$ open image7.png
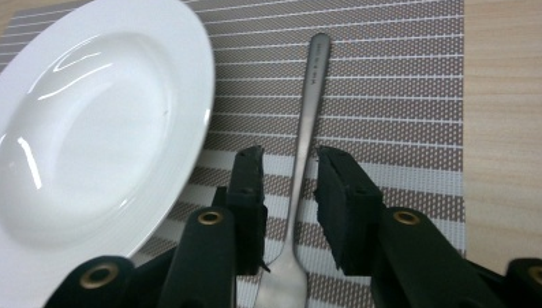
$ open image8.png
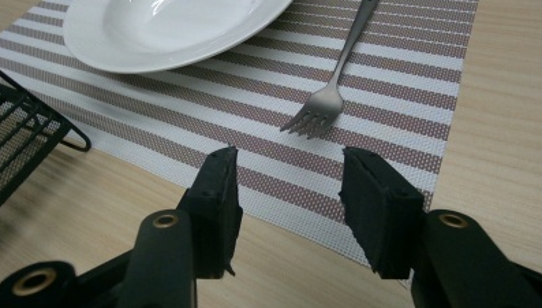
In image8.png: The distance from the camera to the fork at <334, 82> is 20.1 centimetres.
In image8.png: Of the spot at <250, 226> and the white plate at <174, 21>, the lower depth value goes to the spot at <250, 226>.
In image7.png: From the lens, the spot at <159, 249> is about 17.1 centimetres away.
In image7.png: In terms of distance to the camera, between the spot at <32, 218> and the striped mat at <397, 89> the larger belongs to the spot at <32, 218>.
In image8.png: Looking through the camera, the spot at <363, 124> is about 18.5 centimetres away.
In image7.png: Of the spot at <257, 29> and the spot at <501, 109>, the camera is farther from the spot at <257, 29>.
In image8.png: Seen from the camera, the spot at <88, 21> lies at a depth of 24.7 centimetres.
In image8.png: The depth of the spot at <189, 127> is 20.6 centimetres.
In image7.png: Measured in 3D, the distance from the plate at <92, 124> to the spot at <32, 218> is 7.3 centimetres.
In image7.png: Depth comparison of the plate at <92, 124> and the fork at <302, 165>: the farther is the plate.
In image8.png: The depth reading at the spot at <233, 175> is 8.8 centimetres.
